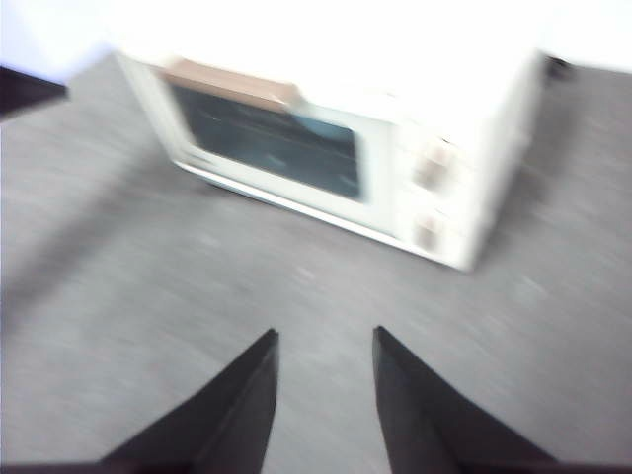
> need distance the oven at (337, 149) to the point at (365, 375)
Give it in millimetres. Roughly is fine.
Around 199 mm.
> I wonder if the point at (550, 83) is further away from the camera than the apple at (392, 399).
No apple visible.
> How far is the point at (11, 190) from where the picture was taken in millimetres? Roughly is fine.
Around 600 mm.
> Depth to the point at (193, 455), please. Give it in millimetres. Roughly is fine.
Around 68 mm.
